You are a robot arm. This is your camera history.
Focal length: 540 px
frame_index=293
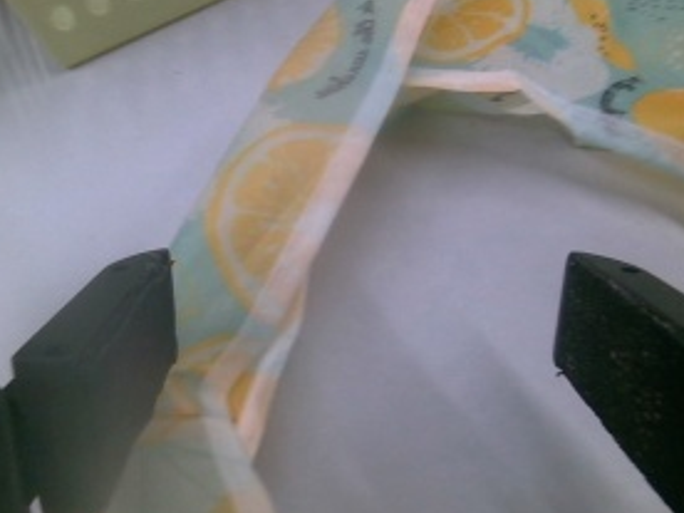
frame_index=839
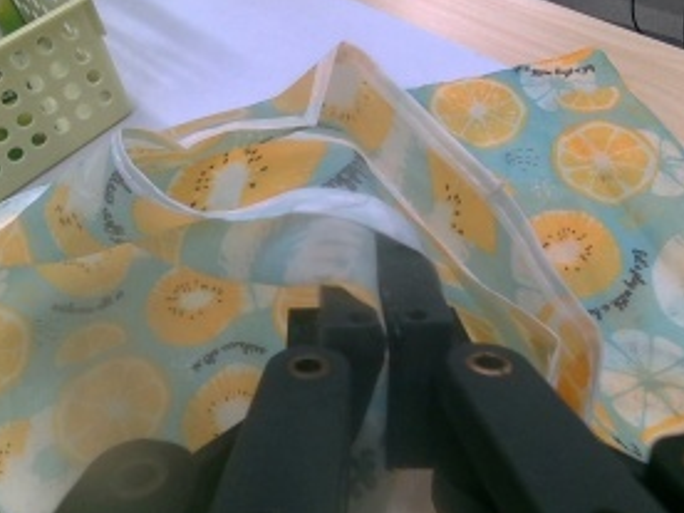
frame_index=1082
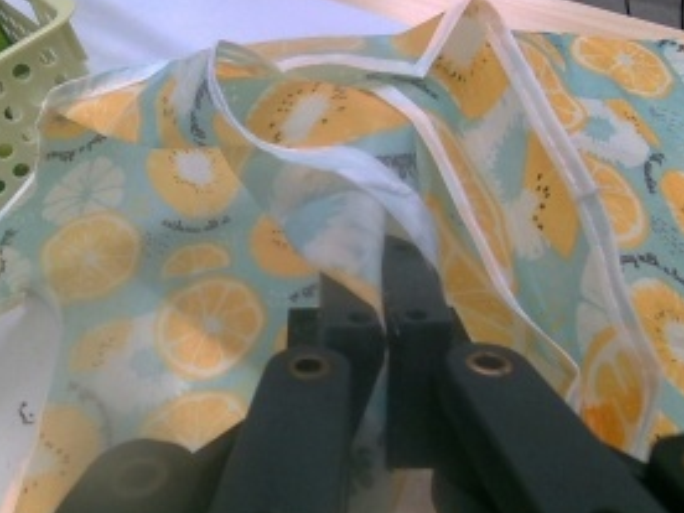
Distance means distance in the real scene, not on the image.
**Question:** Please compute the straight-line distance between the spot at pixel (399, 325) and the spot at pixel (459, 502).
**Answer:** 2.5 cm

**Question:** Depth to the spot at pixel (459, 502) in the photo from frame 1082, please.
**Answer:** 7.2 cm

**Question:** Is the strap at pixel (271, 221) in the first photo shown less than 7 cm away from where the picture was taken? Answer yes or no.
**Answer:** no

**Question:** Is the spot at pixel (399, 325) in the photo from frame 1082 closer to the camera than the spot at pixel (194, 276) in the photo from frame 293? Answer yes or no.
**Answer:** yes

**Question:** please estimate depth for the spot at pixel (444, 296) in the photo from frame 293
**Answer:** 14.3 cm

